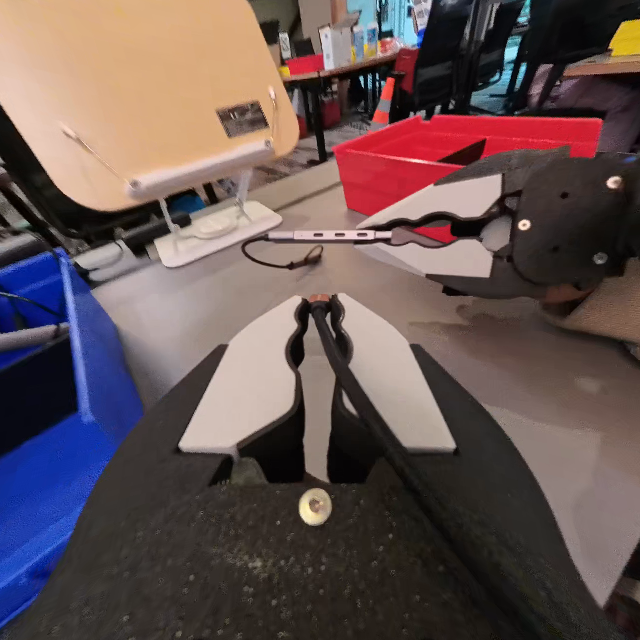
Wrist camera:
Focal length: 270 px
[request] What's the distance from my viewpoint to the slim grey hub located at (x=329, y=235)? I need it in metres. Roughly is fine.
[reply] 0.22 m
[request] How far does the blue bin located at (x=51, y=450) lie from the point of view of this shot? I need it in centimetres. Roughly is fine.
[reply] 23 cm
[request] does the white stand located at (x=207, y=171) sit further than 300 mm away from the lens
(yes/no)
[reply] yes
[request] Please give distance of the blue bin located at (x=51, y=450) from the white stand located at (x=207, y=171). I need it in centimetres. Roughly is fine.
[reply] 36 cm
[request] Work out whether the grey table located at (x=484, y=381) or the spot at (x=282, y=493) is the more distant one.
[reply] the grey table located at (x=484, y=381)
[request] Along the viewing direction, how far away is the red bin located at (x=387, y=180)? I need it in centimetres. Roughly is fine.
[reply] 39 cm
